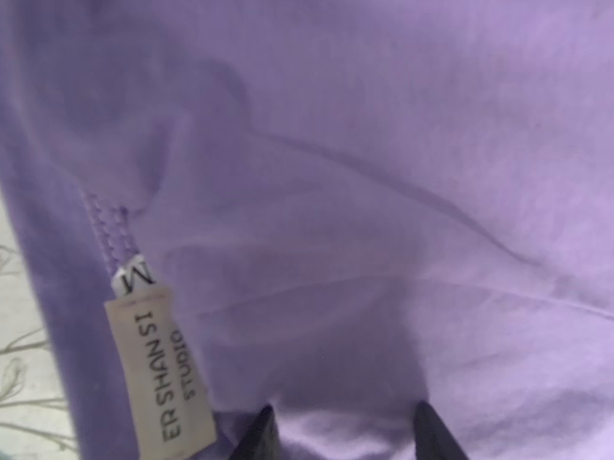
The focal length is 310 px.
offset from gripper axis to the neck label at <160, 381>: Left: 4.8 centimetres / up: 2.0 centimetres.
